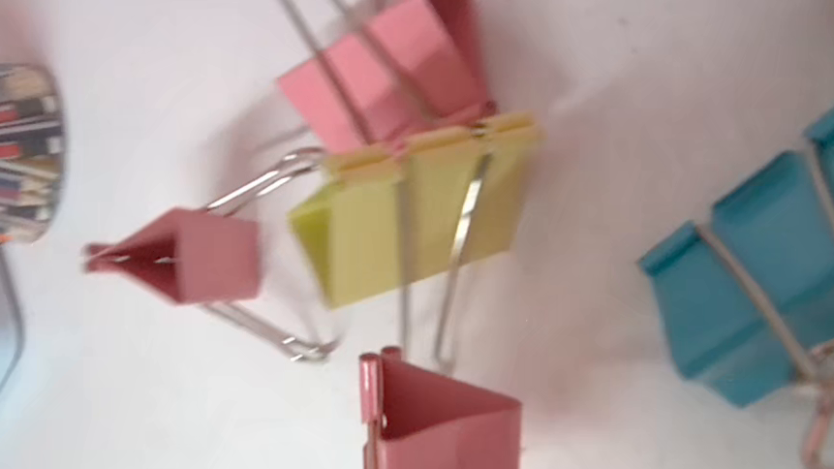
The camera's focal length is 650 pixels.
Which side of the pink clip at pixel (195,259) would I tap, left or right as seen in the image, to move it closer to the yellow clip at pixel (343,223)?
A: right
B: left

B

If the two objects switched spots, which would shift right in the camera's view, the pink clip at pixel (195,259) or the yellow clip at pixel (343,223)?
A: the yellow clip
B: the pink clip

B

